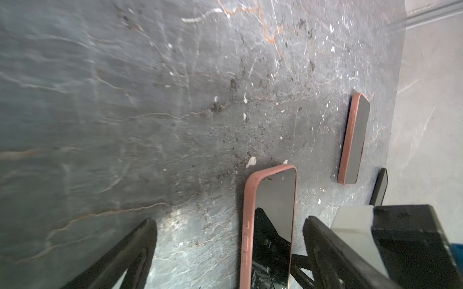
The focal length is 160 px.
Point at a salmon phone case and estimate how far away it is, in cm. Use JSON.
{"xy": [359, 111], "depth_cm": 27.5}
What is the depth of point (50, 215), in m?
0.071
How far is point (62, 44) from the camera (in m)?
0.069
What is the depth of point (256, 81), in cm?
13.9
